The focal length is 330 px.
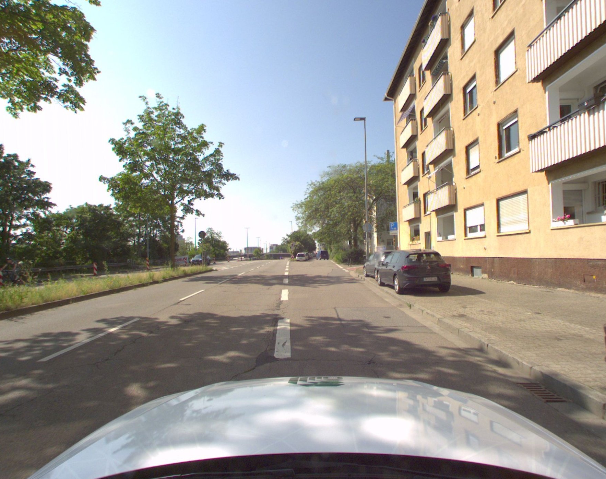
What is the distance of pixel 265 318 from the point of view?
7.77 m

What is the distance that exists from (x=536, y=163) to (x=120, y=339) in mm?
11737

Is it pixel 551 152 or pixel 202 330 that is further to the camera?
pixel 551 152

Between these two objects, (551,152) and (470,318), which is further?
(551,152)

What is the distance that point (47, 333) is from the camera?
22.2ft

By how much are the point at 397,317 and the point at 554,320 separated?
2.97 meters

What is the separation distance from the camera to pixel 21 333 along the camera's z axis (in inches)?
261

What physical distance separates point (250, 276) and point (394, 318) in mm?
15503

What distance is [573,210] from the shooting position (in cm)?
1037

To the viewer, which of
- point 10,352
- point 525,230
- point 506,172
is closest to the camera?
point 10,352

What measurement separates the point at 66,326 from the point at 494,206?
46.8ft

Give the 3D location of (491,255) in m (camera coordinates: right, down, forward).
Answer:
(7.69, 0.64, 13.29)

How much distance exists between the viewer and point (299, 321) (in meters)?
7.40

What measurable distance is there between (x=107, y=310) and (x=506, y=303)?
34.8ft

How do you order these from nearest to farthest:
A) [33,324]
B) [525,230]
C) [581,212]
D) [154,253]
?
[33,324], [581,212], [525,230], [154,253]

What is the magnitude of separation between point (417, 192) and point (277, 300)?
18.5m

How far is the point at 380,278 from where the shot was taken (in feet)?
44.3

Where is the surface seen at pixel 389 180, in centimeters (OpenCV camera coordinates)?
(1014, -669, 3864)

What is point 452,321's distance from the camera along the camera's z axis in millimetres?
6531

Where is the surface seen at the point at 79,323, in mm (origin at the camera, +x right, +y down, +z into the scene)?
(-5043, 1879, 7589)

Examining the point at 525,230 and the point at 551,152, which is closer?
the point at 551,152

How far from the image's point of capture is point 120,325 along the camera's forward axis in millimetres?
7313

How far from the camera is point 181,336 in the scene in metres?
6.26
